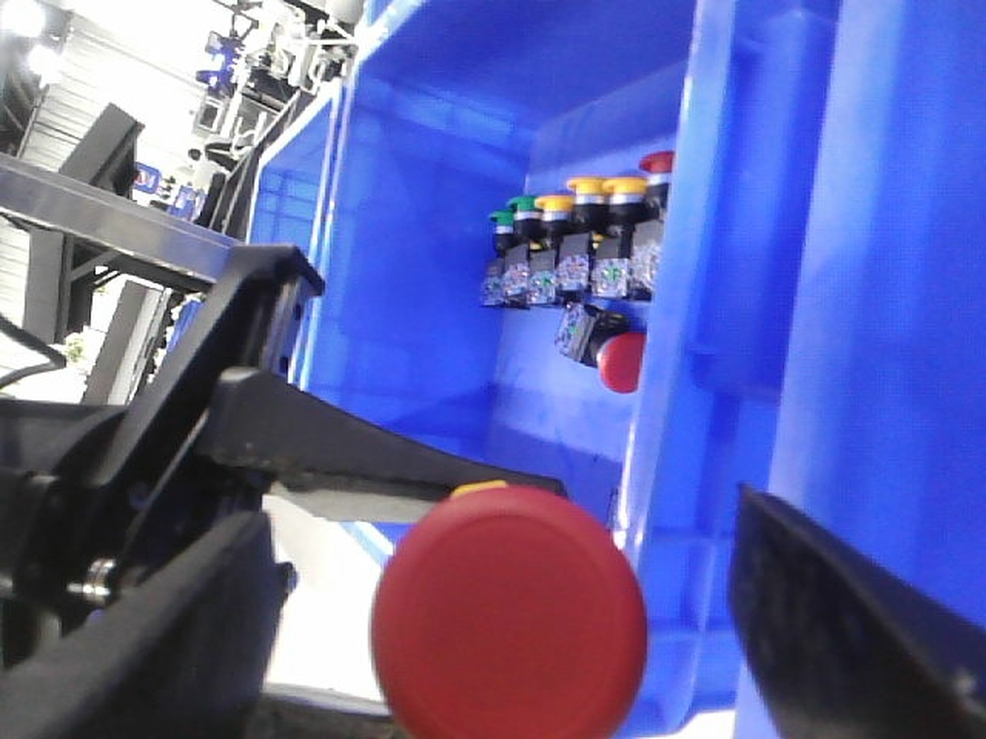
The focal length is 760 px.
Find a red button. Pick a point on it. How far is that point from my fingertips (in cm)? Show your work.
Where the fingertips would meet: at (507, 560), depth ≈ 11.7 cm
Red button: at (512, 622), depth ≈ 10.3 cm
Forward = object depth − fingertip depth = 10.3 − 11.7 = -1.4 cm
Right of the fingertips ≈ 0.0 cm
Down from the fingertips ≈ 0.5 cm
Total distance = √(forward² + right² + down²) = √((-1.4)² + 0.0² + 0.5²) = 1.5 cm
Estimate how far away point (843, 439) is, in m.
0.16
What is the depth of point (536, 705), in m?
0.10
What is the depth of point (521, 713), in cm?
10.0
